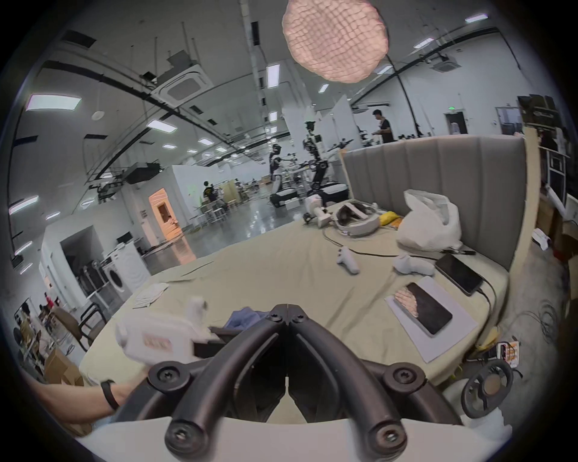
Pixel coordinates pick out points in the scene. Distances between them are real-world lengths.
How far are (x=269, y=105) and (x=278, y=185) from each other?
4.688m

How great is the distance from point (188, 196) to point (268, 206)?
4048mm

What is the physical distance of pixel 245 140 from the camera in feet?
24.155

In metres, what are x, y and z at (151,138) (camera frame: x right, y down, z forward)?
(-6.067, -4.107, 5.194)

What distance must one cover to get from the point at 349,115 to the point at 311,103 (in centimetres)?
404.0

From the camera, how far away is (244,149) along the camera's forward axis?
23.317ft

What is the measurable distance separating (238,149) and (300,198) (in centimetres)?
484.5

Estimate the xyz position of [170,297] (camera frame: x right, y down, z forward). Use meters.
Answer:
(-0.648, 0.361, 0.744)

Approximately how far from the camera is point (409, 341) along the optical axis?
0.243m

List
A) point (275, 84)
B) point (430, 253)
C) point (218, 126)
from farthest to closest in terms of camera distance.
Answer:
point (218, 126)
point (275, 84)
point (430, 253)

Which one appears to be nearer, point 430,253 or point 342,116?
point 430,253

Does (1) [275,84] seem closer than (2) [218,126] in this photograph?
Yes

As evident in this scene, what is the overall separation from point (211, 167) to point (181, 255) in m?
5.103

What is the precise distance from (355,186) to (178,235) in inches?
290.70

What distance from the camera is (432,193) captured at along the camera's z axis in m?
0.456

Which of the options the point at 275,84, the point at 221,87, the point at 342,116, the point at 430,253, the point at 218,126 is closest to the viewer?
the point at 430,253

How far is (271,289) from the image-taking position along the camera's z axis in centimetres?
59.6

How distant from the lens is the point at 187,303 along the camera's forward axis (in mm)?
651

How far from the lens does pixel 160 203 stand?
6.233 meters

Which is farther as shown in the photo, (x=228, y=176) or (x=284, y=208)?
(x=228, y=176)

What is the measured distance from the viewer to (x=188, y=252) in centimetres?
356.4

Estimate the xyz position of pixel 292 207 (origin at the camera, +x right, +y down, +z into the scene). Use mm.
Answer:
(69, -540, 3782)

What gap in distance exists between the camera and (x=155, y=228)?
247.10 inches
